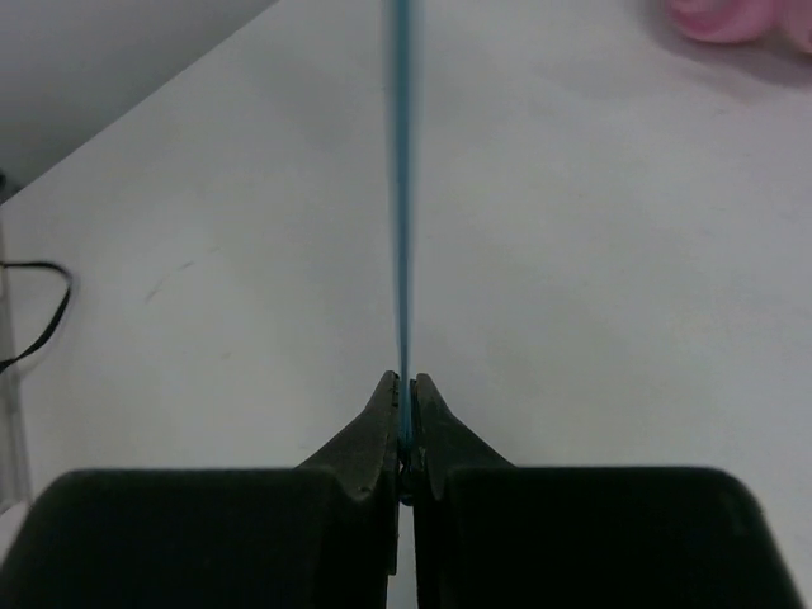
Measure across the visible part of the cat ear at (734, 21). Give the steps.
True size ≈ 5.3 cm
Edges: (673, 21), (777, 21)
Size in pixels = 777 - 673 = 104 px
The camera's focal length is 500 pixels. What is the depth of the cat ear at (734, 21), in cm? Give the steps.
Distance from the camera = focal length * true size / size in pixels = 500 * 5.3 / 104 = 25.5 cm
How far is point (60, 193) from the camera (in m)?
0.47
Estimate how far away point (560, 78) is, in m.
0.33
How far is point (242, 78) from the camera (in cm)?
46.2
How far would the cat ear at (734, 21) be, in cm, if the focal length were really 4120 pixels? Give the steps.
Distance from the camera = focal length * true size / size in pixels = 4120 * 5.3 / 104 = 210.0 cm
